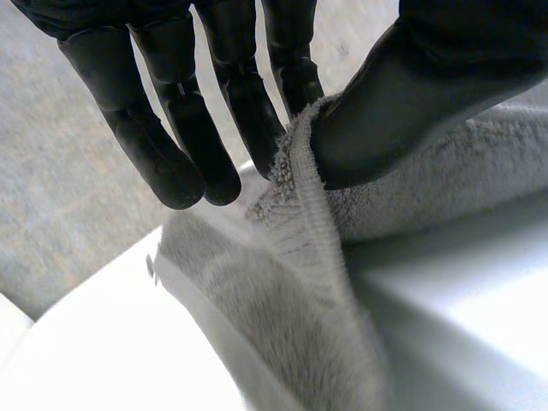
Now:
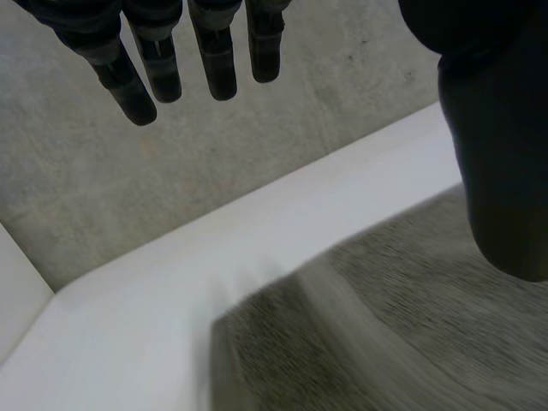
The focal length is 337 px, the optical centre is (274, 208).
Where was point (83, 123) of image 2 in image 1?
[30, 149]
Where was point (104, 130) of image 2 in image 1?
[53, 152]
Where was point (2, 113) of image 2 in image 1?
out of view
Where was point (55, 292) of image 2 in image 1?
[36, 321]
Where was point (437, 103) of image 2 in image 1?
hidden
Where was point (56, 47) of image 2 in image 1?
out of view
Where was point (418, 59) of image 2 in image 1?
[347, 31]
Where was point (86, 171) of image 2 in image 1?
[44, 196]
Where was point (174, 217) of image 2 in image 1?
[141, 224]
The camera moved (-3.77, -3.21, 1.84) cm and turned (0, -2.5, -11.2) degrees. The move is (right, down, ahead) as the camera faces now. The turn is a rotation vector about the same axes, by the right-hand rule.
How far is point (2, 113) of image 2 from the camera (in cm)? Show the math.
Match in image 1: out of view, so can't triangulate
Depth ≈ 50.6 cm
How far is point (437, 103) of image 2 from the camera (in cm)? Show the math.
Match in image 1: hidden, so can't triangulate
Depth ≈ 68.1 cm
